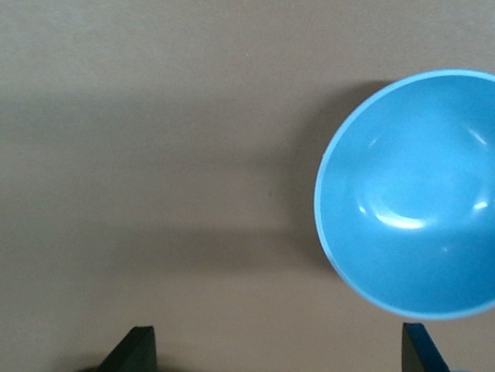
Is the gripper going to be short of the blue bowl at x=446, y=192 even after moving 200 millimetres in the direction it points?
no

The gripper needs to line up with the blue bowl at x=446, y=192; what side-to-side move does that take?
The side offset from the fingertips to the blue bowl at x=446, y=192 works out to 10 centimetres right.

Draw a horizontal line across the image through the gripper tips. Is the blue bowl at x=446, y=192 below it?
No.

